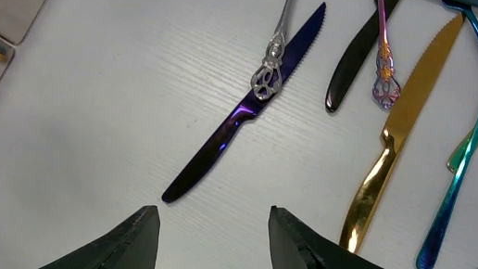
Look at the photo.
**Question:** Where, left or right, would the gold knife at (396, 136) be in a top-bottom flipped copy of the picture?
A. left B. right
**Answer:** B. right

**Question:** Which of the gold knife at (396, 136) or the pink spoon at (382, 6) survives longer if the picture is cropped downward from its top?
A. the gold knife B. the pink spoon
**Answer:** A. the gold knife

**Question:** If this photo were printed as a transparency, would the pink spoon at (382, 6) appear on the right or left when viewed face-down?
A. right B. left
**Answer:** B. left

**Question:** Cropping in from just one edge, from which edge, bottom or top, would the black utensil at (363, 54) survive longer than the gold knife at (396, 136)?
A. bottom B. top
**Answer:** A. bottom

